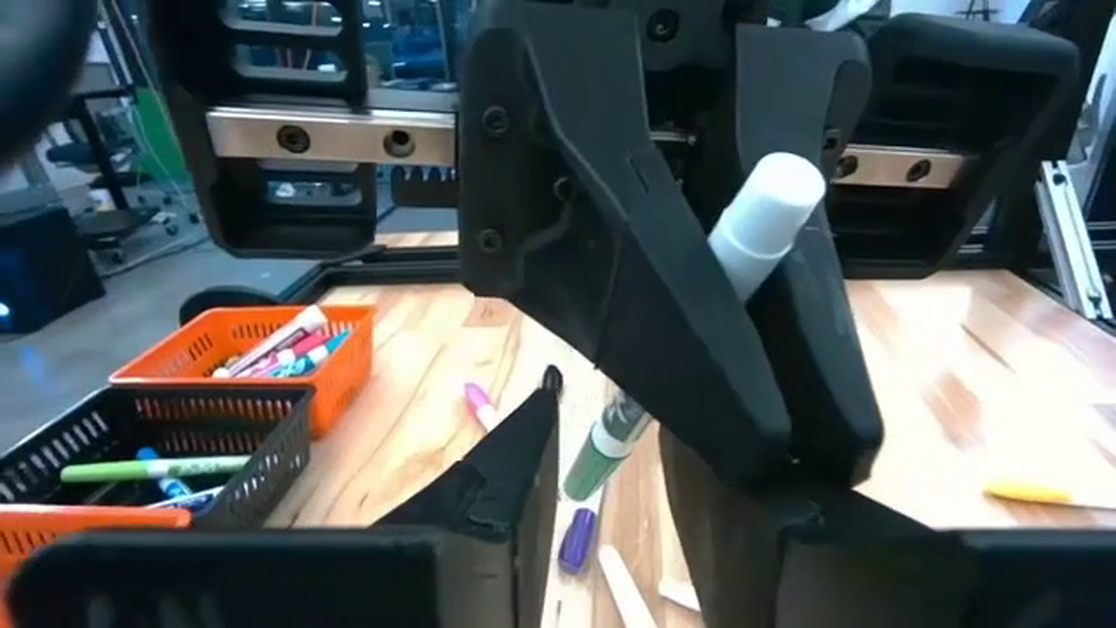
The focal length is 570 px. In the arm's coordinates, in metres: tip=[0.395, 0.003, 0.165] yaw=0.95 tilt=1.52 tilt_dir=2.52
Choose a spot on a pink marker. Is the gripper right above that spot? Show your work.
Pink marker: pixel (478, 402)
Spot straight below the gripper: (613, 417)
Gap right in the image ≈ -0.087 m
Gap up in the image ≈ 0.259 m
Image right, in the arm's axes = (cos(yaw), sin(yaw)) = (cos(0.95), sin(0.95)) = (0.582, 0.813)
Image up, in the arm's axes = (-sin(yaw), cos(yaw)) = (-0.813, 0.582)
Move = gap right * image right + gap up * image up = -0.087 * (0.582, 0.813) + 0.259 * (-0.813, 0.582) = (-0.261, 0.080) m
Target = tip + move = (0.395, 0.003) + (-0.261, 0.080) = (0.134, 0.083) m
Length of the move = sqrt((-0.261)^2 + 0.080^2) = 0.273 m
Lined up (within 0.02 m)? 0.273 >= 0.02, so no
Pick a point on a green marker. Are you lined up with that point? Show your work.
Green marker: pixel (133, 470)
Spot straight below the gripper: (613, 417)
Gap right in the image ≈ -0.284 m
Gap up in the image ≈ 0.182 m (as if seen from straight overhead; perspective puts the point's pixel below the landing spot)
Image right, in the arm's axes = (cos(yaw), sin(yaw)) = (cos(0.95), sin(0.95)) = (0.582, 0.813)
Image up, in the arm's axes = (-sin(yaw), cos(yaw)) = (-0.813, 0.582)
Move = gap right * image right + gap up * image up = -0.284 * (0.582, 0.813) + 0.182 * (-0.813, 0.582) = (-0.313, -0.125) m
Target = tip + move = (0.395, 0.003) + (-0.313, -0.125) = (0.082, -0.122) m
Length of the move = sqrt((-0.313)^2 + (-0.125)^2) = 0.337 m
Lined up (within 0.02 m)? 0.337 >= 0.02, so no
